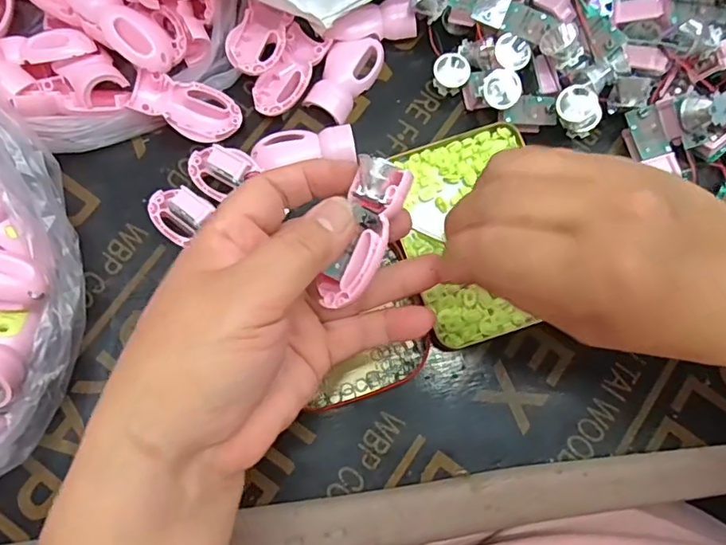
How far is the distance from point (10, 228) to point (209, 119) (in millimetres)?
132

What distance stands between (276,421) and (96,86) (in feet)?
0.82

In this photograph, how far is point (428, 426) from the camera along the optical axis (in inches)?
12.86

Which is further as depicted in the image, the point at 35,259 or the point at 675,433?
the point at 675,433

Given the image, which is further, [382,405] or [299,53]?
[299,53]

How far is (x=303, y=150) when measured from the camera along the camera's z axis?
353 mm

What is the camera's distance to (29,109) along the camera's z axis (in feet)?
1.06

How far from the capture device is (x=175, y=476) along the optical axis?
19.4 cm

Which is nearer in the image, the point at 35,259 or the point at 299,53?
the point at 35,259

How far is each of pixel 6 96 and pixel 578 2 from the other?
0.35 metres

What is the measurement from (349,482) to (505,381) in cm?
11.1

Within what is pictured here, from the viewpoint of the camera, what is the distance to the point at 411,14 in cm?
36.2

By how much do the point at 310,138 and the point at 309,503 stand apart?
0.22 meters

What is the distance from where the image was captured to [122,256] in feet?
1.13

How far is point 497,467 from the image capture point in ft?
1.06

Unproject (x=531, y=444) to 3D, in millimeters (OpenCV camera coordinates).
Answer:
(100, 102, 325)

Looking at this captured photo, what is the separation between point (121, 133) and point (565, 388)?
1.042 ft

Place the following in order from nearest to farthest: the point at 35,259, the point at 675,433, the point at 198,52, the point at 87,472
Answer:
the point at 87,472
the point at 35,259
the point at 675,433
the point at 198,52

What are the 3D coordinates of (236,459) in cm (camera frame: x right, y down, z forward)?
(-4.8, 7.1, 20.8)

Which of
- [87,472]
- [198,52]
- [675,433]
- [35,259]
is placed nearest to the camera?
[87,472]

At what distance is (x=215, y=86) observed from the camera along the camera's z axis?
0.36m

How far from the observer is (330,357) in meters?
0.25

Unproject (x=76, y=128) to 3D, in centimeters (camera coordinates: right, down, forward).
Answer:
(-17.6, -8.8, 33.5)
